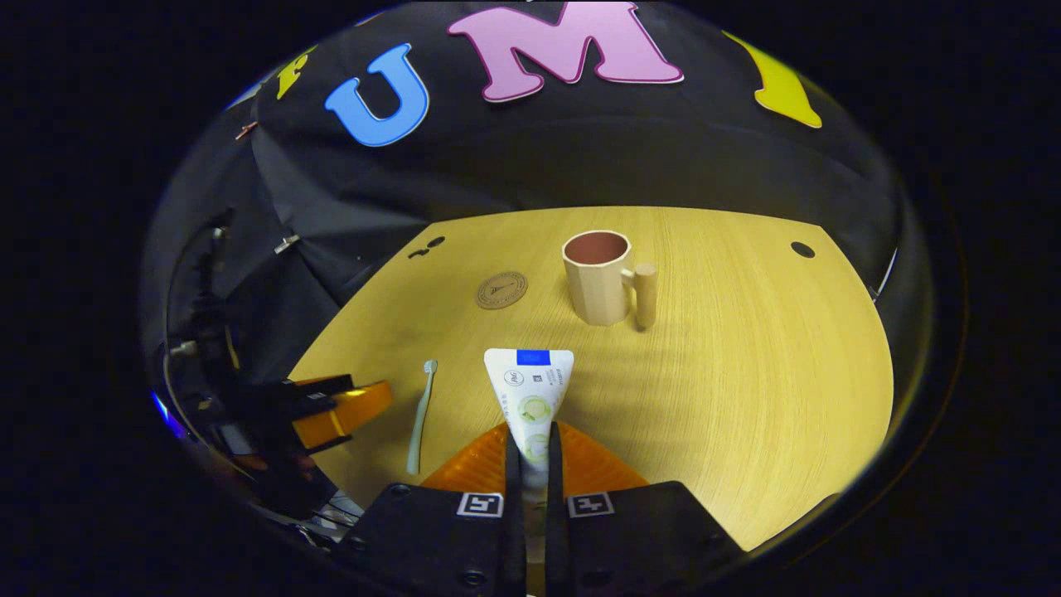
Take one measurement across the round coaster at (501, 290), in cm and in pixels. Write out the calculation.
True size: about 9.2 cm
Edges: (476, 300), (527, 280)
Apparent size = sqrt((527 - 476)^2 + (300 - 280)^2) = 55 px
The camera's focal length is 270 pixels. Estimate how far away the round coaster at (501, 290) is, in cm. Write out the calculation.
Distance from the camera = focal length * true size / apparent size = 270 * 9.2 / 55 = 45.2 cm
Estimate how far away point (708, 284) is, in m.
0.312
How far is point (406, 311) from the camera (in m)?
0.481
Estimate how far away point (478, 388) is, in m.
0.302
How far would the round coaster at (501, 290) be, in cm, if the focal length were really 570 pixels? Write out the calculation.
Distance from the camera = focal length * true size / apparent size = 570 * 9.2 / 55 = 95.3 cm
